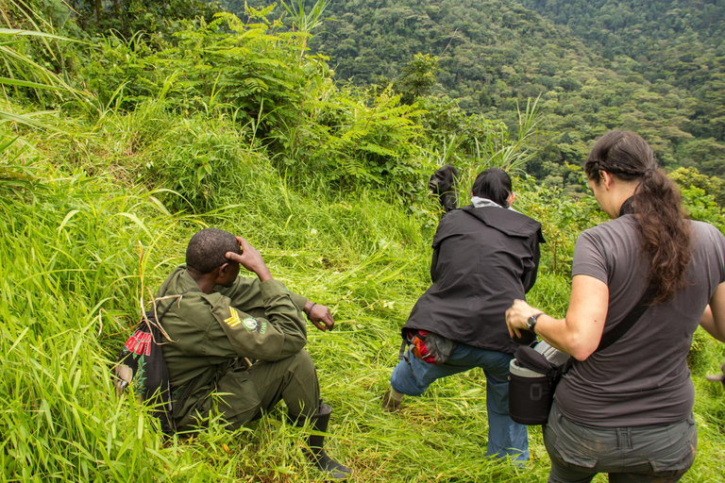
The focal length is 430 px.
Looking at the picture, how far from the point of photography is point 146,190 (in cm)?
344

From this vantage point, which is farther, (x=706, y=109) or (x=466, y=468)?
(x=706, y=109)

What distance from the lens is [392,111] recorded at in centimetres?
479

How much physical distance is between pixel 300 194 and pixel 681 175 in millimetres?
12790

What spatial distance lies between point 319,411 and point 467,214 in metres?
1.39

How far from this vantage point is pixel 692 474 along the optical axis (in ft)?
8.18

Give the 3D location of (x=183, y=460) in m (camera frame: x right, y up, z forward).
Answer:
(-0.68, -0.84, 1.63)

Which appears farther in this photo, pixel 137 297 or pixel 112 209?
pixel 112 209

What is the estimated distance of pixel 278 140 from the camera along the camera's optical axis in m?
5.01

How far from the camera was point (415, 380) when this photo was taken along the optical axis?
2.47 meters

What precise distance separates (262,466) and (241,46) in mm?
4274

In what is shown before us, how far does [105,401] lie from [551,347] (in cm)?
181

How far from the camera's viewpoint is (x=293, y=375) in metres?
2.15

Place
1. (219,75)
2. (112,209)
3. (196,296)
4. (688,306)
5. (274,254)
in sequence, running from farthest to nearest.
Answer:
1. (219,75)
2. (274,254)
3. (112,209)
4. (196,296)
5. (688,306)

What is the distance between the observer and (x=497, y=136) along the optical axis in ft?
25.1

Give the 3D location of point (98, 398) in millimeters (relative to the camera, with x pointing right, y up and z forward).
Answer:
(-958, -571, 1550)

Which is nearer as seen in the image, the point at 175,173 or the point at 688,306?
the point at 688,306

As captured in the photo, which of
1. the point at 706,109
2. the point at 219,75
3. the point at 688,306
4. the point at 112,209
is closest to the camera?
the point at 688,306

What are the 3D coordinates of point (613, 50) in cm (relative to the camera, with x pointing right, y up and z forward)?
(2503, 1909, 4262)

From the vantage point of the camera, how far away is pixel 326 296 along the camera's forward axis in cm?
339

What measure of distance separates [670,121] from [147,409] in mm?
35464

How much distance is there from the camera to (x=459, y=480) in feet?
7.32

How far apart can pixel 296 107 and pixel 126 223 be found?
2564 mm
